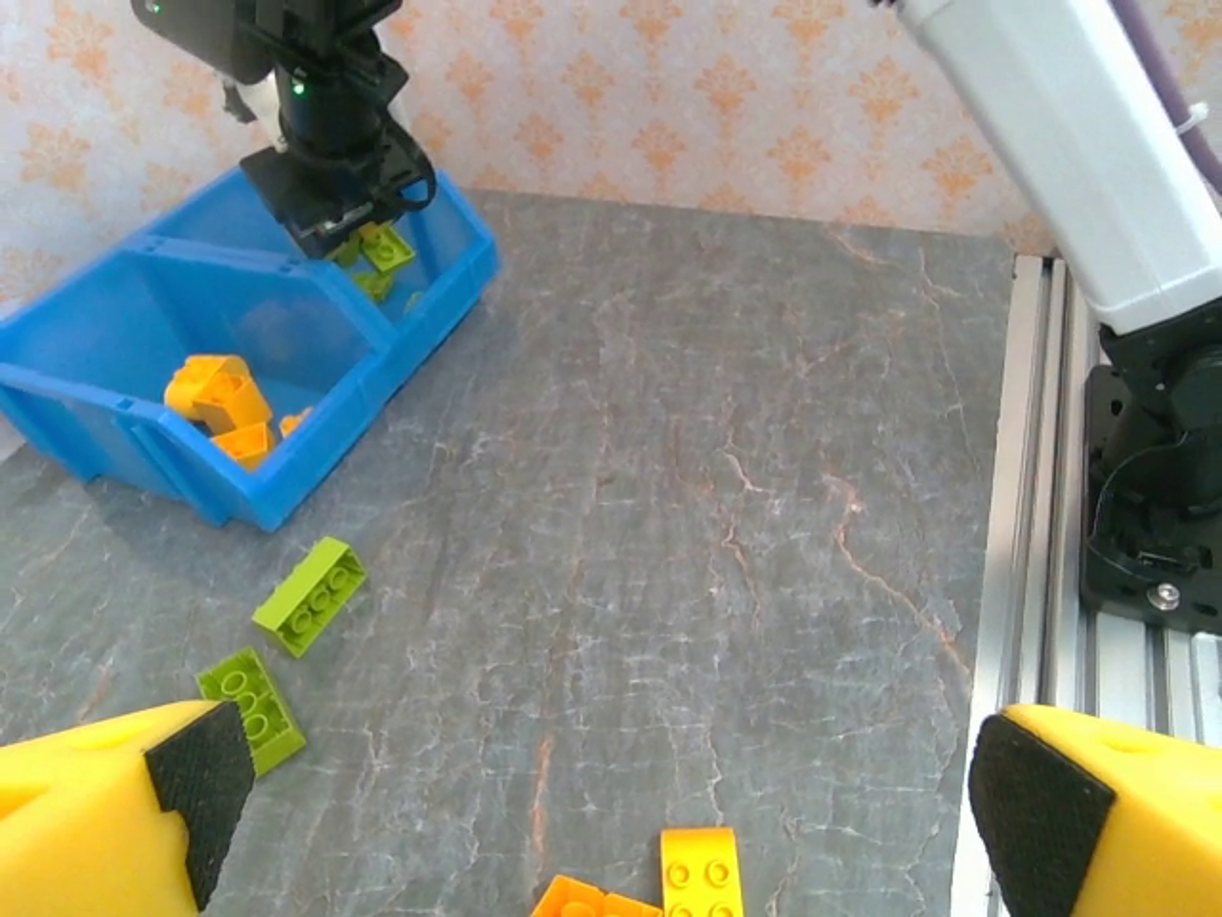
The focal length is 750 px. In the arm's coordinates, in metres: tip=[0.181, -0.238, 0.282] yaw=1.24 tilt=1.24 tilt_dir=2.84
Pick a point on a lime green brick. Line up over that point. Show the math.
Lime green brick: at (325, 581)
Going straight down, the gripper lands: below the image
Offset right in the image ~ -0.192 m
Offset up in the image ~ 0.218 m
Image right, in the arm's axes = (cos(yaw), sin(yaw)) = (cos(1.24), sin(1.24)) = (0.325, 0.946)
Image up, in the arm's axes = (-sin(yaw), cos(yaw)) = (-0.946, 0.325)
Move = offset right * image right + offset up * image up = -0.192 * (0.325, 0.946) + 0.218 * (-0.946, 0.325) = (-0.269, -0.111) m
New position = tip + move = (0.181, -0.238) + (-0.269, -0.111) = (-0.088, -0.349) m
Distance to move = sqrt((-0.269)**2 + (-0.111)**2) = 0.291 m
Lined up to begin with (within 0.02 m)? 0.291 >= 0.02, so no
